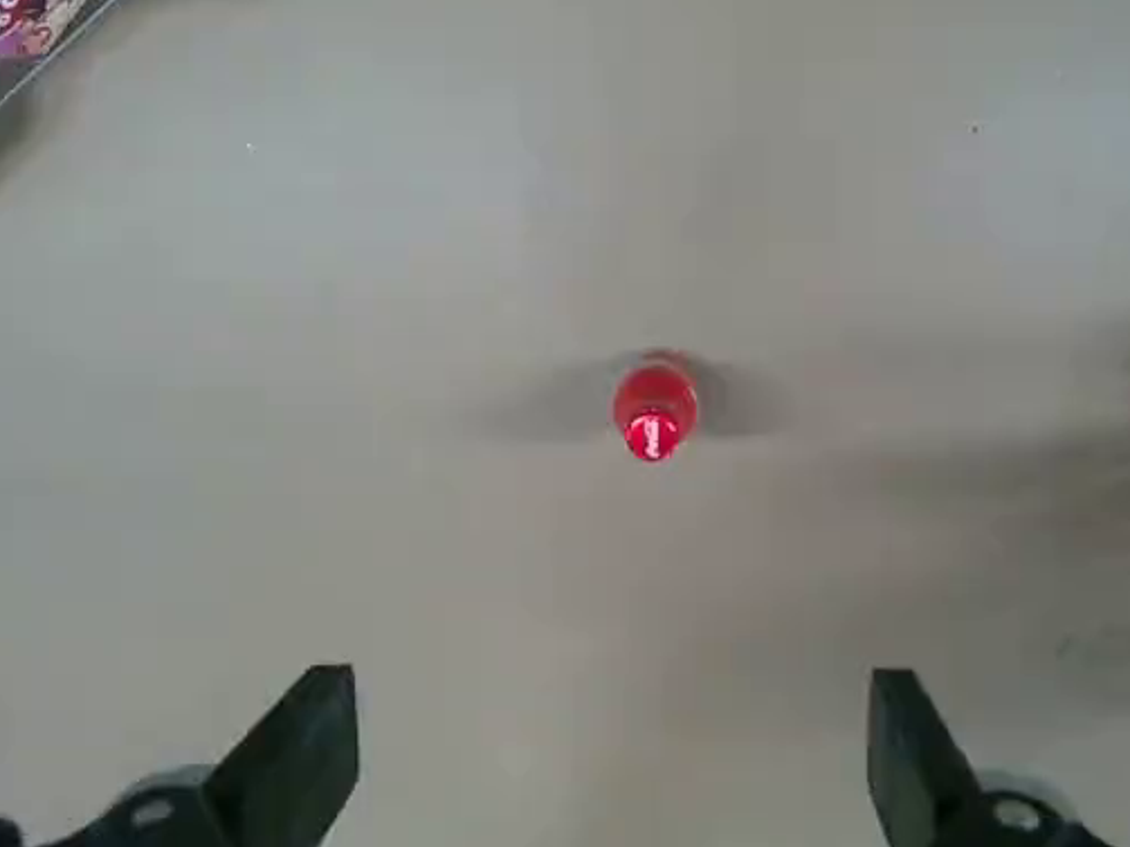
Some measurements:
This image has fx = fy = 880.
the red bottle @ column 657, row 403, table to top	6.4in.
